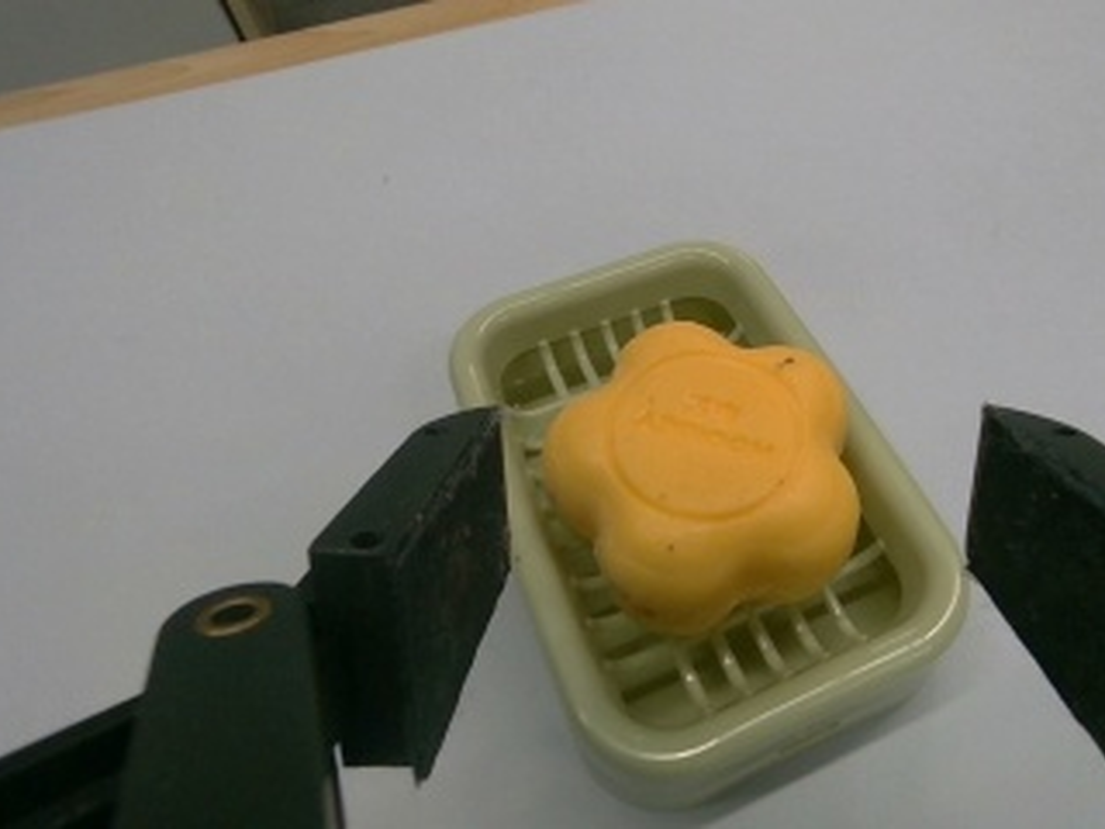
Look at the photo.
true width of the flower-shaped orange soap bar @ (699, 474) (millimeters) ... 59
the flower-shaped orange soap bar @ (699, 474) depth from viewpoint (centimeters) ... 14
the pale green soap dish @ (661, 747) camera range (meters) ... 0.13
